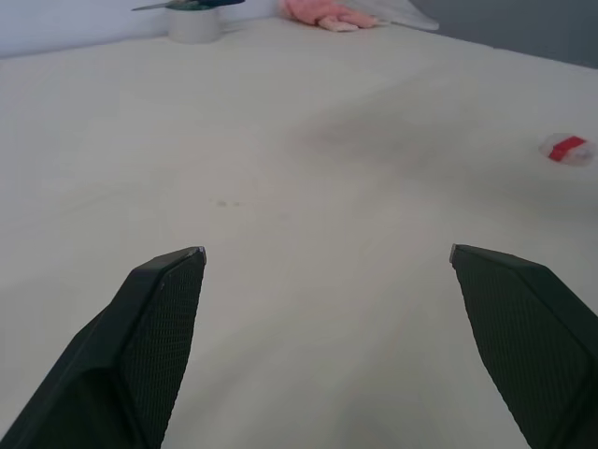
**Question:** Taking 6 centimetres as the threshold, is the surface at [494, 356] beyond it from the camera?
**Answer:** yes

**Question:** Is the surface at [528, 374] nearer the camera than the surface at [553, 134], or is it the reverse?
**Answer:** surface at [528, 374]

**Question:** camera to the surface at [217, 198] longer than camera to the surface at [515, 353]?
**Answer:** yes

